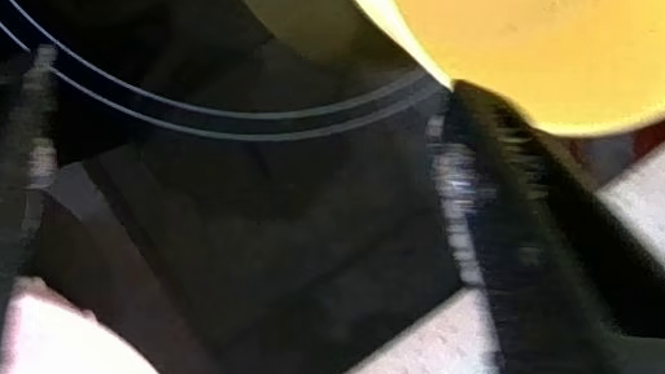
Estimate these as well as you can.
Tell me the distance from the viewpoint to the surface at (73, 176). Roughly is fine.
=> It's roughly 20cm from the lens.
Would you say the surface at (451, 351) is behind the surface at (154, 148), depth-wise, from the camera's view? Answer yes or no.
=> yes
Looking at this photo, what's the depth of the surface at (99, 174)? Roughly is fine.
=> I'd say 20cm.
Measure how far the surface at (272, 198) and the surface at (99, 174) are from each other. Roughly is fine.
=> My estimate is 5cm.
Estimate depth: the surface at (272, 198). Roughly is fine.
=> Close to 22cm.
How far off is the surface at (451, 351) from the surface at (154, 148)? Roughly is fine.
=> Somewhere around 11cm.
